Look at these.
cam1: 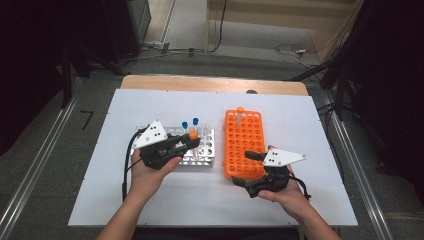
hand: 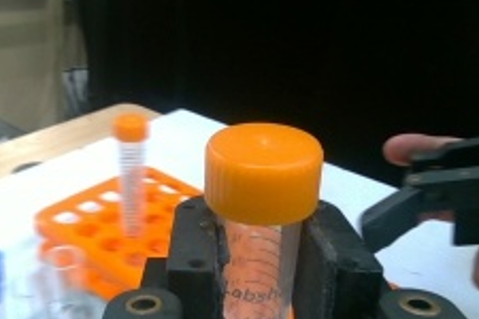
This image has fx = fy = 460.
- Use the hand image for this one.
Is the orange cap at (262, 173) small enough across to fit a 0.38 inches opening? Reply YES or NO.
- NO.
